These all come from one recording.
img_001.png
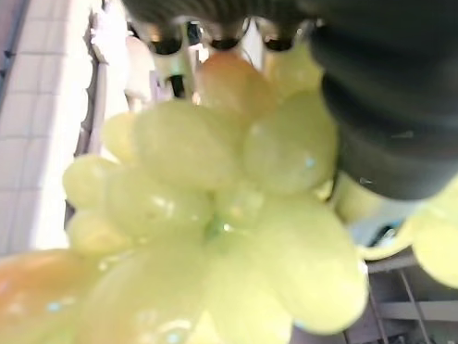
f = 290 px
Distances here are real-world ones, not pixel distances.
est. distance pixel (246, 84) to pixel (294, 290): 62 millimetres.
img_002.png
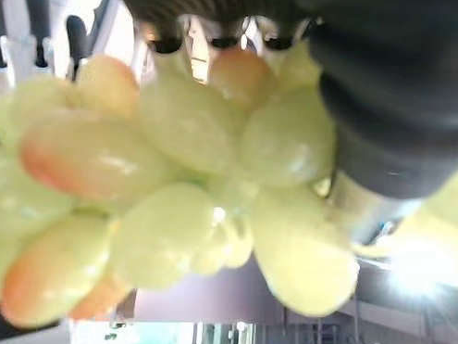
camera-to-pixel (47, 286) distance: 91 millimetres.
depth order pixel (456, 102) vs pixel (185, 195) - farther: Pixel (185, 195).
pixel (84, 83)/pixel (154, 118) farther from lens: Pixel (84, 83).
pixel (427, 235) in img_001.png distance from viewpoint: 81 millimetres.
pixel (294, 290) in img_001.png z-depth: 73 millimetres.
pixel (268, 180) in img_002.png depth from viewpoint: 78 millimetres.
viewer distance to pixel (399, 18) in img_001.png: 40 millimetres.
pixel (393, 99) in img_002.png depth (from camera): 47 millimetres.
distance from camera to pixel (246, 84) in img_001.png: 91 millimetres.
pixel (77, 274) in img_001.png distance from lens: 92 millimetres.
